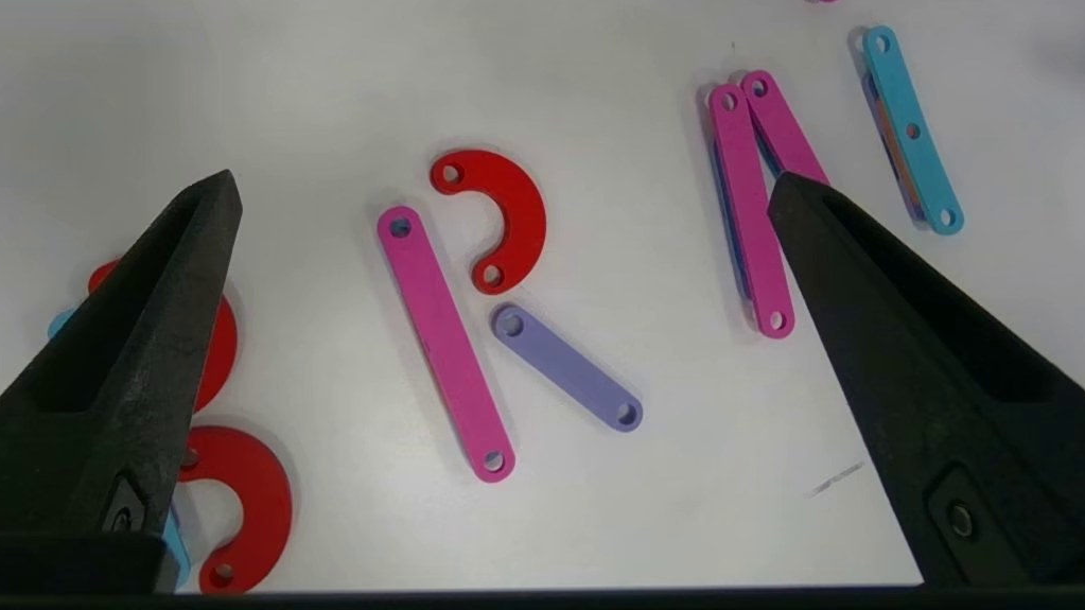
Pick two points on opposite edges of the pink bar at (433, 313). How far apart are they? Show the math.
Real size ≈ 13.1 cm
Edge pixels: (391, 208), (500, 480)
Apparent size = √((500 - 391)² + (480 - 208)²) = 293 px
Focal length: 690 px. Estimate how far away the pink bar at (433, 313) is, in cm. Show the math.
Depth = focal length · real size / apparent size = 690 · 13.1 / 293 = 30.8 cm
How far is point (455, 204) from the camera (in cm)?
32.0
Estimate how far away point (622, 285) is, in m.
0.34
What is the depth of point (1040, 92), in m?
0.40
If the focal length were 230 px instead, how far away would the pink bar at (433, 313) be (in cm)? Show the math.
Depth = focal length · real size / apparent size = 230 · 13.1 / 293 = 10.3 cm
